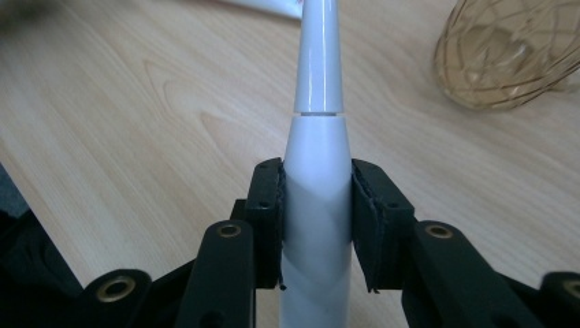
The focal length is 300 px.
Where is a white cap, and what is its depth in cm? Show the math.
Pixel: (319, 79)
Opposite edges: (300, 56), (339, 56)
Size in the image = 339 − 300 = 39 px
Physical size ≈ 1.2 cm
Distance = focal length × physical size / size in the image = 300 × 1.2 / 39 = 9.2 cm
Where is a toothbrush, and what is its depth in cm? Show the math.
Pixel: (316, 159)
Opposite edges: (283, 163), (350, 164)
Size in the image = √((350 − 283)² + (164 − 163)²) = 67 px
Physical size ≈ 2.1 cm
Distance = focal length × physical size / size in the image = 300 × 2.1 / 67 = 9.4 cm
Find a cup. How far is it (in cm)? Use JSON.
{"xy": [508, 49], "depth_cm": 14.9}
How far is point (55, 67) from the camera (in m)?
0.241
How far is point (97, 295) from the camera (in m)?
0.055
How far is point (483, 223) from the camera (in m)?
0.169
